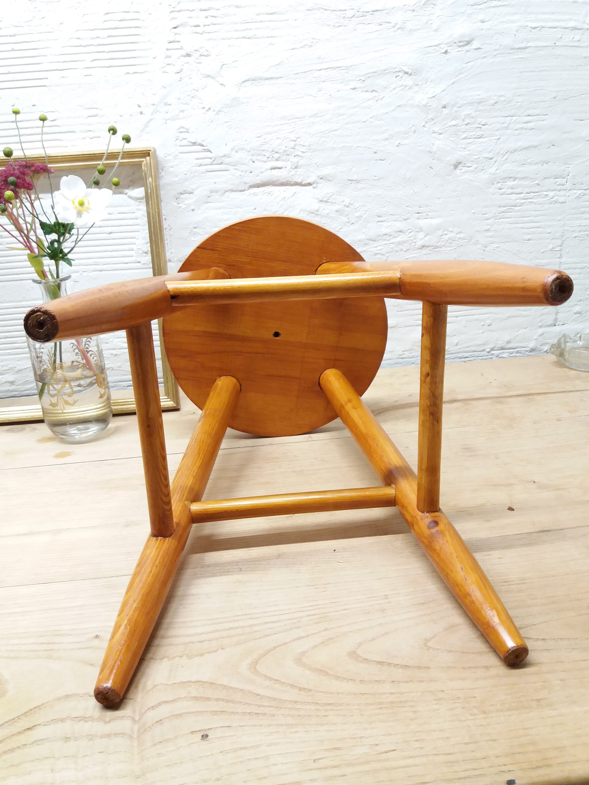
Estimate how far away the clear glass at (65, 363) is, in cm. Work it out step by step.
Edge pixels: (51, 278), (84, 439)
Actual size ≈ 22.1 cm
Size in pixels = √((84 - 51)² + (439 - 278)²) = 164 px
Focal length ≈ 640 px
Distance from the camera = focal length × actual size / size in pixels = 640 × 22.1 / 164 = 86.2 cm
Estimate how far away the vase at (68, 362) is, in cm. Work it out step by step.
Edge pixels: (51, 279), (83, 440)
Actual size ≈ 22.1 cm
Size in pixels = √((83 - 51)² + (440 - 279)²) = 164 px
Distance from the camera = focal length × actual size / size in pixels = 640 × 22.1 / 164 = 86.2 cm
